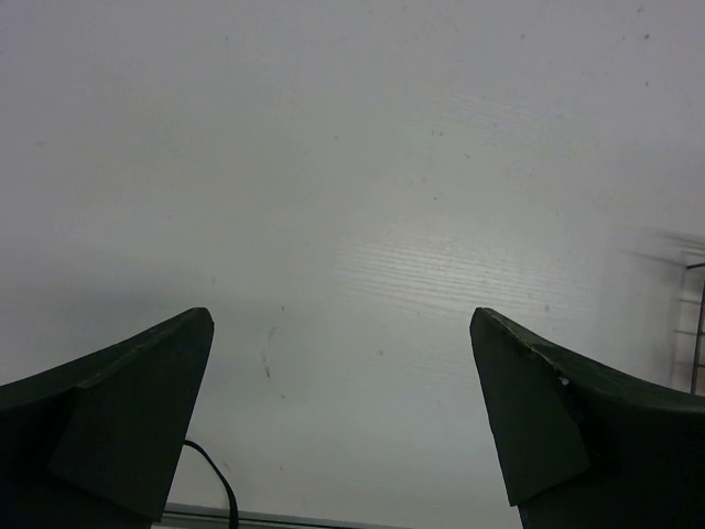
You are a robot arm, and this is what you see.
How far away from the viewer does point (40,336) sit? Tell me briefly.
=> The estimated depth of point (40,336) from the camera is 33.0 centimeters.
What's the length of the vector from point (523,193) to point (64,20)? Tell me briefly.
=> The distance of point (523,193) from point (64,20) is about 40.8 centimeters.
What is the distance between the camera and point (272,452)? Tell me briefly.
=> Point (272,452) has a depth from the camera of 35.0 centimeters.
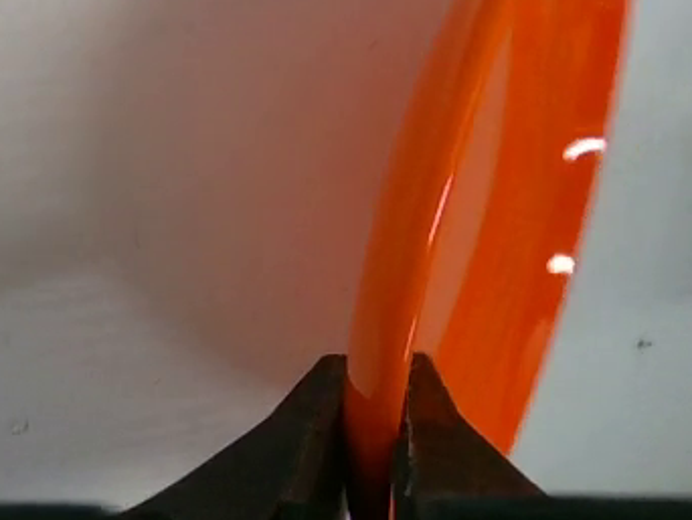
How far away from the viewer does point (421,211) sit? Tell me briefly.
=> The estimated depth of point (421,211) from the camera is 11.1 centimeters.
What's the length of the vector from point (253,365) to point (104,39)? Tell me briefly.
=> The distance of point (253,365) from point (104,39) is about 8.1 centimeters.
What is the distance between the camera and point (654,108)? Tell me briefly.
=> Point (654,108) has a depth from the camera of 23.0 centimeters.
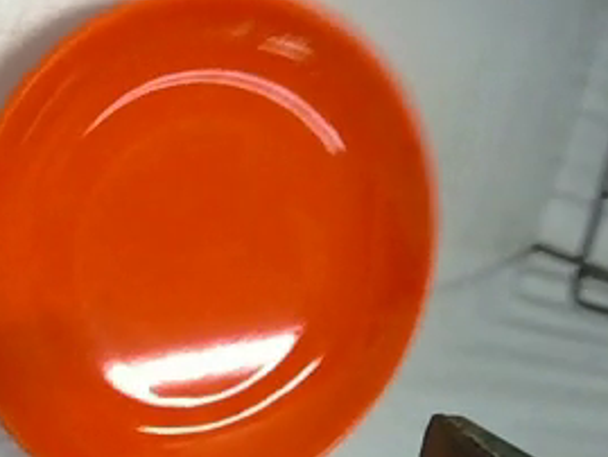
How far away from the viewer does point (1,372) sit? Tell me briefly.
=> The estimated depth of point (1,372) from the camera is 22.6 centimeters.
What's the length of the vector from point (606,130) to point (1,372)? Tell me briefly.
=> The distance of point (606,130) from point (1,372) is about 24.0 centimeters.
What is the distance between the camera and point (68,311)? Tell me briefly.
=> Point (68,311) has a depth from the camera of 24.1 centimeters.
